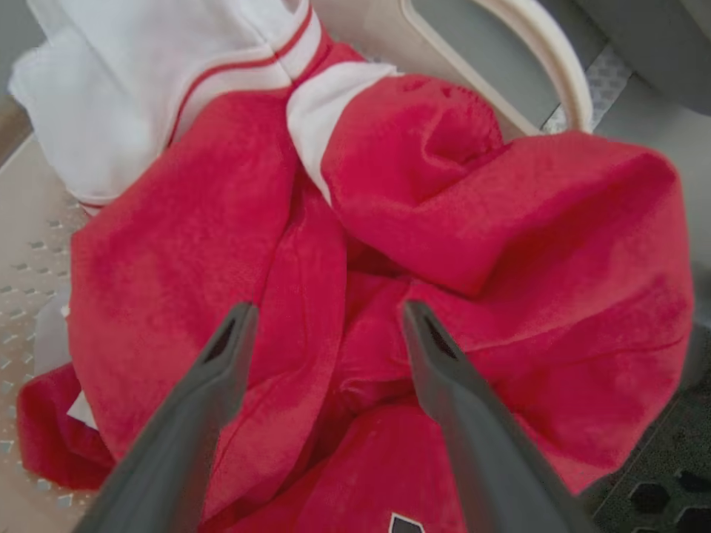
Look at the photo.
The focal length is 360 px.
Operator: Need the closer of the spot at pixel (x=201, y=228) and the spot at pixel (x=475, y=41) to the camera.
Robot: spot at pixel (x=201, y=228)
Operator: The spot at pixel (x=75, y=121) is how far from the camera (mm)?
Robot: 134
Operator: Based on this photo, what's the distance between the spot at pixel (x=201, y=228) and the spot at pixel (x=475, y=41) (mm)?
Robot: 327
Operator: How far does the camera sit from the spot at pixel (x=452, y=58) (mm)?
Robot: 169
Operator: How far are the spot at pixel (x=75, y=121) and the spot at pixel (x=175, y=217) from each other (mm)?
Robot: 53
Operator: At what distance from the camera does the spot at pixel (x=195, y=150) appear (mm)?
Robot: 141
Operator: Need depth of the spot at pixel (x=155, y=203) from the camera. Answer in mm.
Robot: 141
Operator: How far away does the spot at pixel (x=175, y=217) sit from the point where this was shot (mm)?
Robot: 144
